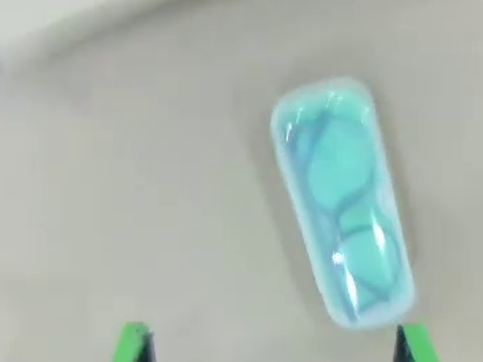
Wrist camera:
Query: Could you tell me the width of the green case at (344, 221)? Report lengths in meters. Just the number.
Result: 0.063
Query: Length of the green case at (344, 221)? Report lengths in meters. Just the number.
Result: 0.164
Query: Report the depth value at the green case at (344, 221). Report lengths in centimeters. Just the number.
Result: 30.4
